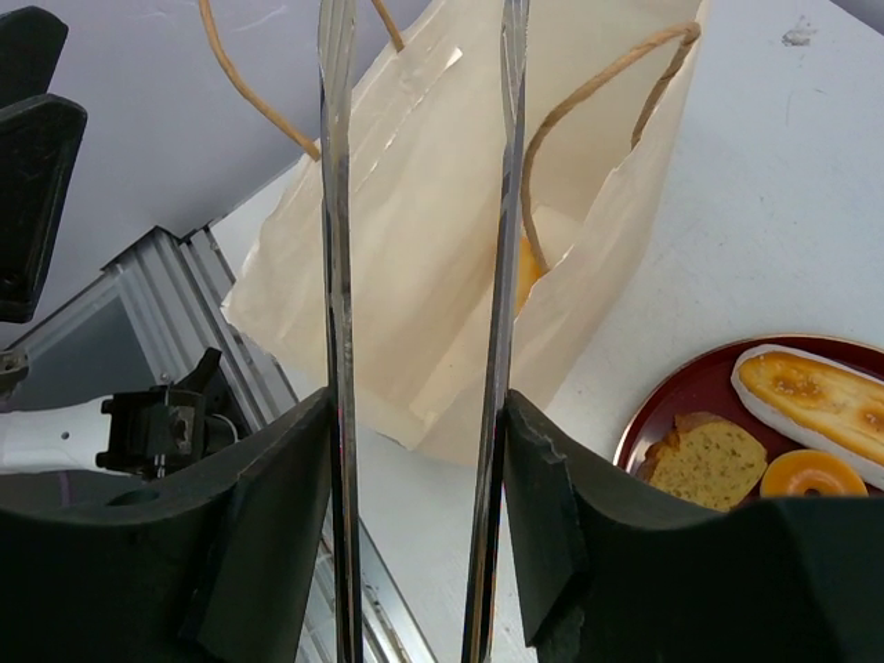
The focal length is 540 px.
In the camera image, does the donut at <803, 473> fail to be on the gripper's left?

Yes

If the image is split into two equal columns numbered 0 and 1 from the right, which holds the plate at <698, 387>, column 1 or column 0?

Column 0

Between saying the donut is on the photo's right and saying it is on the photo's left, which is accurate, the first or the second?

The first

